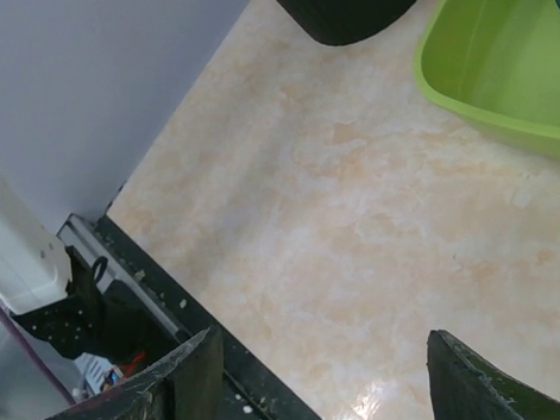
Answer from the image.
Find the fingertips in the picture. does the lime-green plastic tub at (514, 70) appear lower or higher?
Higher.
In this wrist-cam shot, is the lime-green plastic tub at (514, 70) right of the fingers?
Yes.
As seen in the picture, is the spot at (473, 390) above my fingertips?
No.
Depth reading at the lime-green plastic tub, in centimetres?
46.7 cm.
